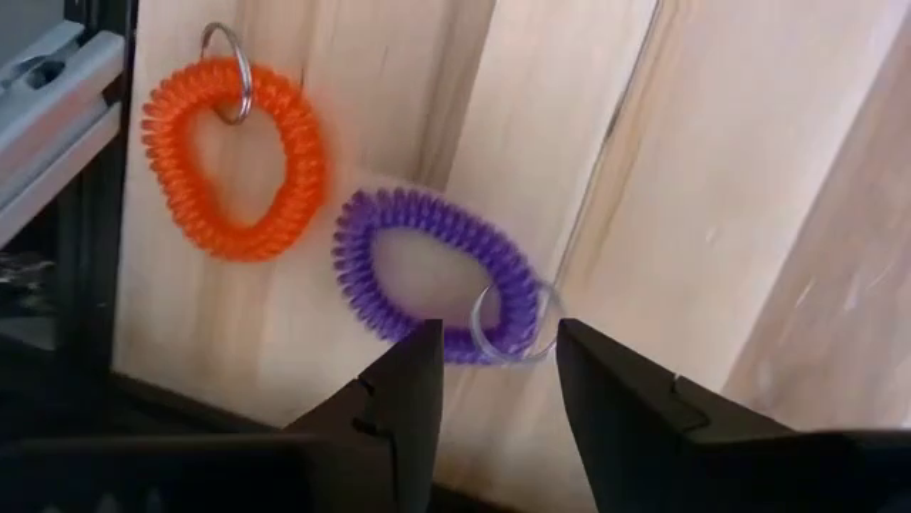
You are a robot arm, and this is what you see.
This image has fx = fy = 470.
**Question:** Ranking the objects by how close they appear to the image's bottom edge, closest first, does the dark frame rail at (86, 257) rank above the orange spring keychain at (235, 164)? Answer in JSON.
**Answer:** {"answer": "yes"}

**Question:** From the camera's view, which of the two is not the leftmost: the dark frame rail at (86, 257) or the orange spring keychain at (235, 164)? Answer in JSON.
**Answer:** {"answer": "the orange spring keychain"}

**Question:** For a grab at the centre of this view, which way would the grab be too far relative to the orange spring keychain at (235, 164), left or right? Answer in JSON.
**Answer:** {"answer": "right"}

